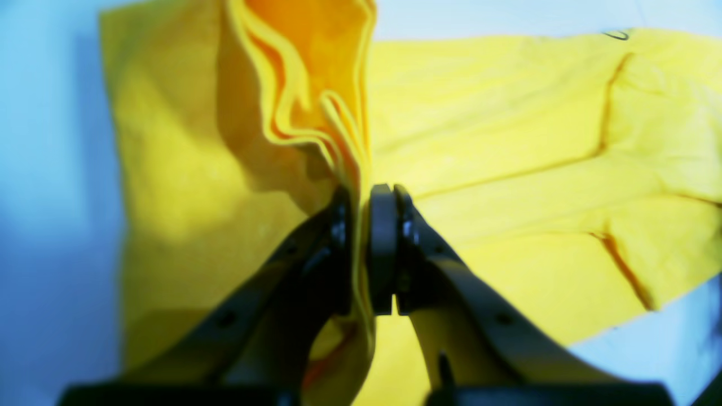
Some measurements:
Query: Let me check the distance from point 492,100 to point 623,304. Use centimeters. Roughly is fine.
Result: 17 cm
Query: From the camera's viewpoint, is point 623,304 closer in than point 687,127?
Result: yes
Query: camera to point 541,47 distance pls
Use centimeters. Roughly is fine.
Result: 22 cm
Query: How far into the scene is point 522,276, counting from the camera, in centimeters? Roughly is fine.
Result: 20 cm
